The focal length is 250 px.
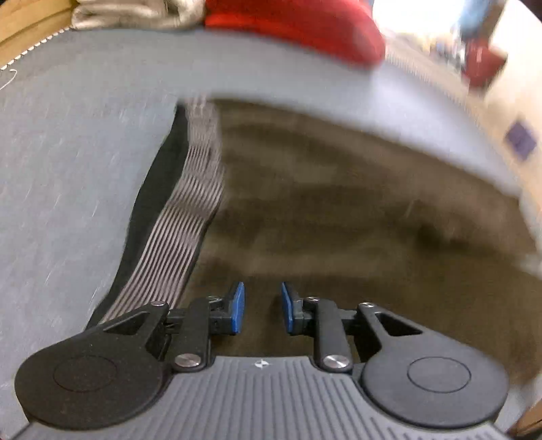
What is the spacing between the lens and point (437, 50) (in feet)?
3.11

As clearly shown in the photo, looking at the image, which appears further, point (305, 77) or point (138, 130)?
point (305, 77)

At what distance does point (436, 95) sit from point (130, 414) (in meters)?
1.22

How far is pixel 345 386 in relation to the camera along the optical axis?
5.1 centimetres

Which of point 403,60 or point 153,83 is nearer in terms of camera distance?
point 153,83

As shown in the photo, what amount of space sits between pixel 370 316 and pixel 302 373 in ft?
0.13

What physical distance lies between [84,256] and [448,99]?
4.578 feet

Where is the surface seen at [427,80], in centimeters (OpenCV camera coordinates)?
(83.4, -75.9, 93.4)

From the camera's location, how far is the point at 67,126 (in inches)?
10.01

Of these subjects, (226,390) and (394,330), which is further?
(394,330)

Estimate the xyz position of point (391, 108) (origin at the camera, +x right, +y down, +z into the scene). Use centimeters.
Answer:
(30.4, -28.7, 50.9)

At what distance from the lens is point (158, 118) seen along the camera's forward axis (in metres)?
0.30

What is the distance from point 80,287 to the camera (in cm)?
16.5

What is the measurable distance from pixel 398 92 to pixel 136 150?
73.1 centimetres

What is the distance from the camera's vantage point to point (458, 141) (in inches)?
21.88

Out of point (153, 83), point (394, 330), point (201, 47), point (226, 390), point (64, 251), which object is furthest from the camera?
point (201, 47)

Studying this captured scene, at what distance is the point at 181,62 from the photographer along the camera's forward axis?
40.9 centimetres

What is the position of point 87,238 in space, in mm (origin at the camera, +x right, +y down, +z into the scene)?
(-163, 10, 189)

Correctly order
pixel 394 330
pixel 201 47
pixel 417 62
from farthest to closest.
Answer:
pixel 417 62 → pixel 201 47 → pixel 394 330

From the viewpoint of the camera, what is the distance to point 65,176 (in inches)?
8.45

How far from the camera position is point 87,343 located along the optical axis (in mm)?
57

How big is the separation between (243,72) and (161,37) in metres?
0.32

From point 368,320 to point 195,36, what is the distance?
2.444ft
